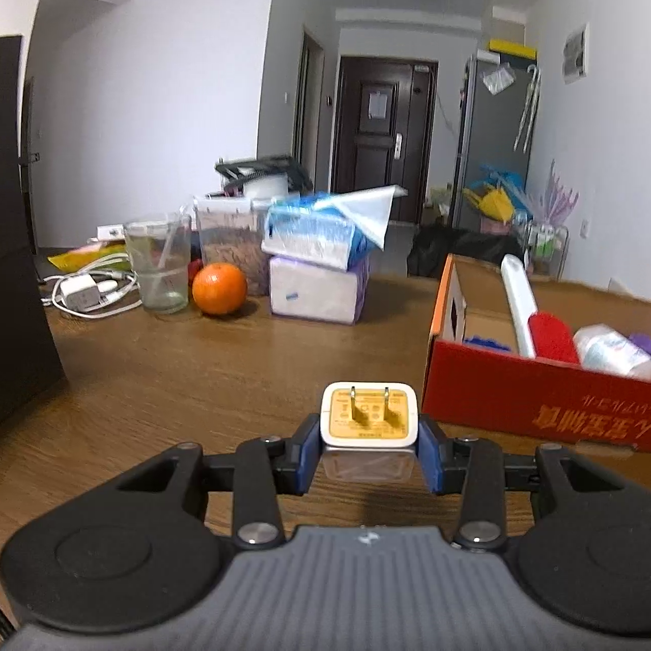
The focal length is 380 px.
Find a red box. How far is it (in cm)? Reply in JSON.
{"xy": [576, 397], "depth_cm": 24.4}
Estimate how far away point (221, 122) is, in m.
2.274
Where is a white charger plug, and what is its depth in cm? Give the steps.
Position in the image: (369, 416)
Endpoints: (320, 432), (417, 432)
Size in pixels = 417 - 320 = 97 px
Real size ~ 3.2 cm
Distance from the camera = focal length * real size / size in pixels = 380 * 3.2 / 97 = 12.5 cm
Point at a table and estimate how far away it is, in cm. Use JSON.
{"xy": [179, 376], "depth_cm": 30.7}
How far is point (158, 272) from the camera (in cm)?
39.4
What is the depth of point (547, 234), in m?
1.788
